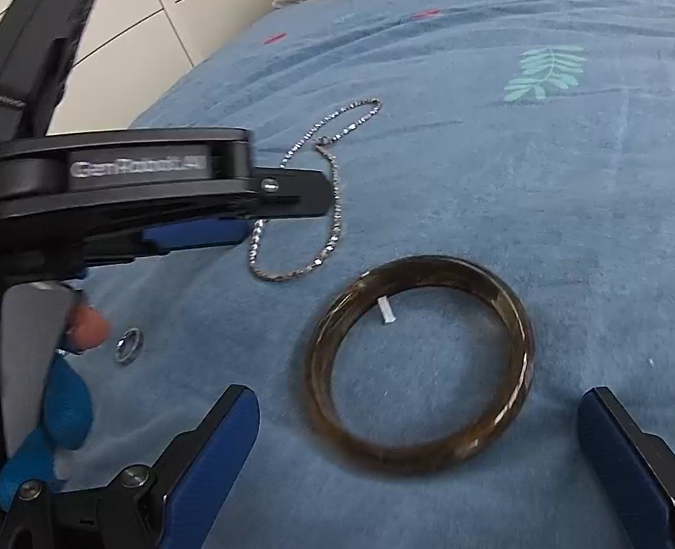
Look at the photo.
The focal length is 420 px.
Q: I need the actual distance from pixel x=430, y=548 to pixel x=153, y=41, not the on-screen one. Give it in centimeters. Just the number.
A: 152.0
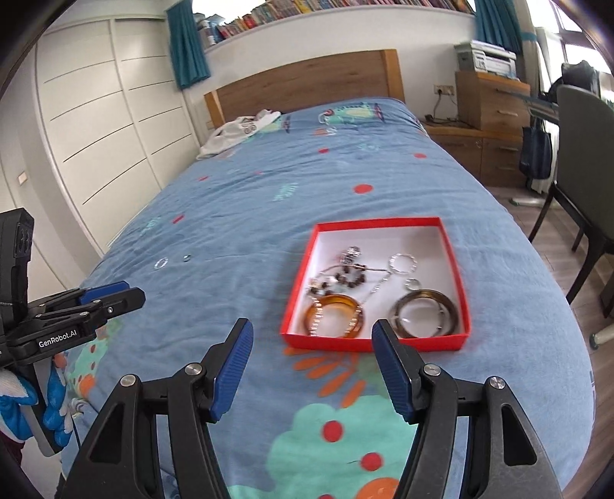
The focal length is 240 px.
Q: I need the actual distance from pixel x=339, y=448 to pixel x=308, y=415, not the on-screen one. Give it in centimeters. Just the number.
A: 4.9
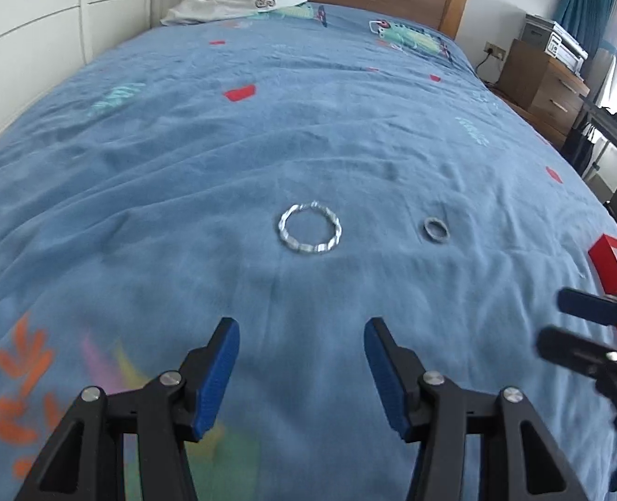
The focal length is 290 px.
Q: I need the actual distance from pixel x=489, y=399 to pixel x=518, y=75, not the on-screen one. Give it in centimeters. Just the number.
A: 204.2
